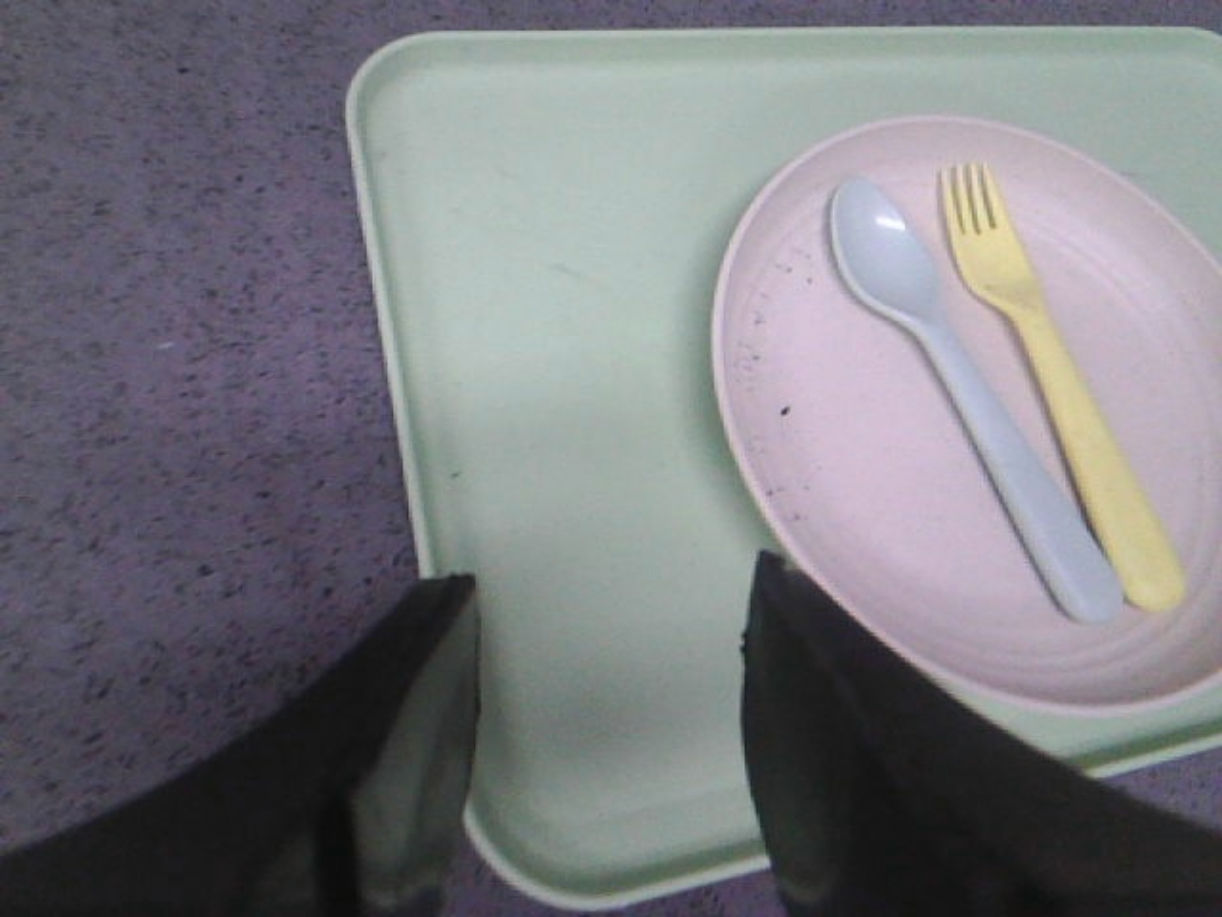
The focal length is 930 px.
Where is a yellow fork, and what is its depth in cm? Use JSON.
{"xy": [986, 247], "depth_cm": 32.9}
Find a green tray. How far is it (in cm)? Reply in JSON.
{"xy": [558, 182], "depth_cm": 31.3}
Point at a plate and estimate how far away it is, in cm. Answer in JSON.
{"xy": [863, 472], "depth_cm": 29.2}
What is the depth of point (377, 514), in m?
0.26
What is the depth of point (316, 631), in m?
0.25
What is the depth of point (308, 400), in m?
0.27
